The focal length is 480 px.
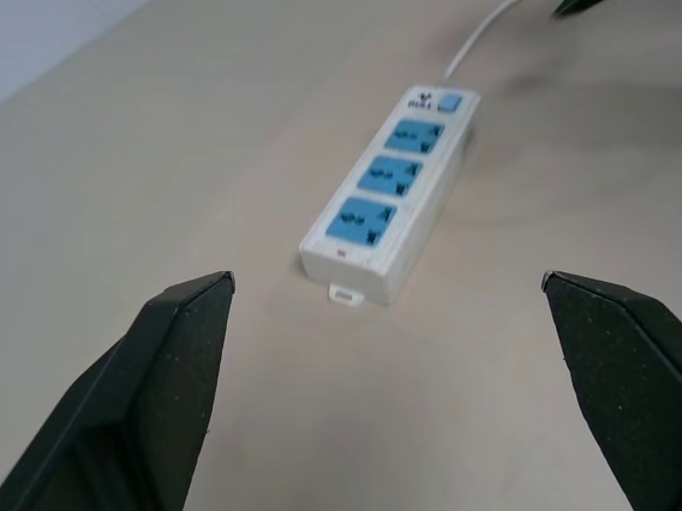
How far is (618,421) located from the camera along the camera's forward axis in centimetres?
7.7

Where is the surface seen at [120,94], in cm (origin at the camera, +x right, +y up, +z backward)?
(-22.0, 16.2, -46.9)

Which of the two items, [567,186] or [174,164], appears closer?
[567,186]

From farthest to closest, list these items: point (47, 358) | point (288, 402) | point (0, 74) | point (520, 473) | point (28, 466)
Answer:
point (0, 74) → point (47, 358) → point (288, 402) → point (520, 473) → point (28, 466)

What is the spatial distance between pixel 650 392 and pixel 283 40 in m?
0.472

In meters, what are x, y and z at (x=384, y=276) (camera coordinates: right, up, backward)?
(0.023, -0.011, -0.249)

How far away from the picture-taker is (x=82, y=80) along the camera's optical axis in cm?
50.3

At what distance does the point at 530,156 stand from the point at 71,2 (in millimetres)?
553

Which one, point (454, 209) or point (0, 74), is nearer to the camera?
point (454, 209)

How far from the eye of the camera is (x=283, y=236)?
1.014 feet

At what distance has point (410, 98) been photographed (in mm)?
335

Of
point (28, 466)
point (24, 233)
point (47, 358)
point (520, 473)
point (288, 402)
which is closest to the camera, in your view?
point (28, 466)

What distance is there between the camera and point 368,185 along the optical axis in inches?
11.34

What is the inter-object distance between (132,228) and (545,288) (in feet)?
1.019

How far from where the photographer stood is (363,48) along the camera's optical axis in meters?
0.428

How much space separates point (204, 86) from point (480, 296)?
33.0cm

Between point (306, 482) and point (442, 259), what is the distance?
0.456ft

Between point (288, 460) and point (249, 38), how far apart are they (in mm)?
417

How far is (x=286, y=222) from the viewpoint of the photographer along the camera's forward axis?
316 millimetres

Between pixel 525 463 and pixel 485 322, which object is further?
pixel 485 322

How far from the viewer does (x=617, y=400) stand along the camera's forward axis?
0.254 feet

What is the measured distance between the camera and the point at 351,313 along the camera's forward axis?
10.43 inches

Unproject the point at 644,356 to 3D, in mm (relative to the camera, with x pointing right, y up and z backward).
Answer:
(46, -15, -70)
